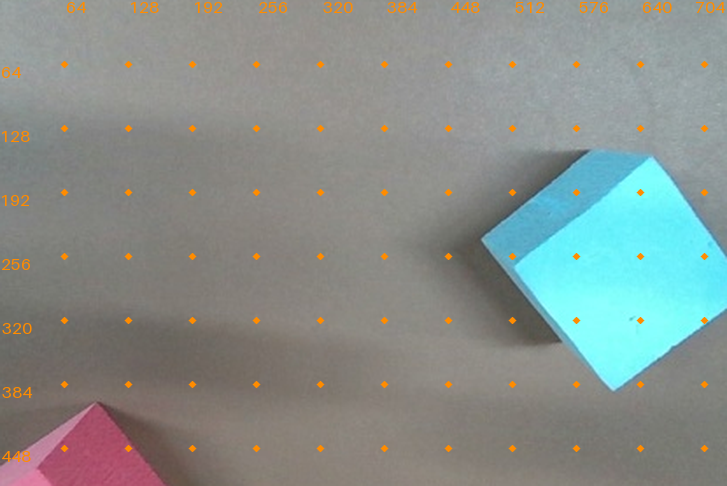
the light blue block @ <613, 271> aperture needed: 0.061 metres
